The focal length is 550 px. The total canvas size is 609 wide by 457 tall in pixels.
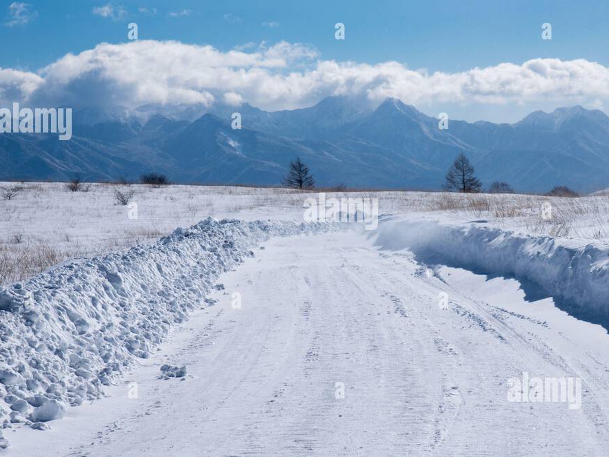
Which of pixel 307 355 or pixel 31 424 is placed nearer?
pixel 31 424

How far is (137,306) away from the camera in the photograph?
9474 mm

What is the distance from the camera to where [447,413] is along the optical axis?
5348 millimetres

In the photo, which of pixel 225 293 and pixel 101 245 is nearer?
pixel 225 293

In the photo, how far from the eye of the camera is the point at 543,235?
12.6 m

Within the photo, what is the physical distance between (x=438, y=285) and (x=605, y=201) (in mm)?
15068

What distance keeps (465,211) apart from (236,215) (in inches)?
557

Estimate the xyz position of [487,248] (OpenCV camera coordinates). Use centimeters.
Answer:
(485, 54, 1421)

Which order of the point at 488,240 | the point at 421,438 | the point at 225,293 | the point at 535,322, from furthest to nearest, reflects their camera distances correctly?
the point at 488,240 → the point at 225,293 → the point at 535,322 → the point at 421,438

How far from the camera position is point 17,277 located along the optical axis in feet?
39.9

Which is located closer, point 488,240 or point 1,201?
point 488,240

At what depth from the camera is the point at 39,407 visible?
575cm

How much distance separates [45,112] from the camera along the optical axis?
18121 mm

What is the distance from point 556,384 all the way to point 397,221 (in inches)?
683

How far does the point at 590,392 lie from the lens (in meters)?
5.76

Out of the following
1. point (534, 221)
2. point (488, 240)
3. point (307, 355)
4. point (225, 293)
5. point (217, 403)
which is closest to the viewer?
point (217, 403)

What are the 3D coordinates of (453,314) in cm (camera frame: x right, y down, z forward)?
(264, 152, 950)

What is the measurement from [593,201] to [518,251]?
14.3m

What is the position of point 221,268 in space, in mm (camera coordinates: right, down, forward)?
(-2207, 1093, 14884)

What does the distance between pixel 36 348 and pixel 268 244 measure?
1531 cm

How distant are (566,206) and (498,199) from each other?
12847 millimetres

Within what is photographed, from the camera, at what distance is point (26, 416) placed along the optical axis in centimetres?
570

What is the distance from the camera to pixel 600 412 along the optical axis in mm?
5212
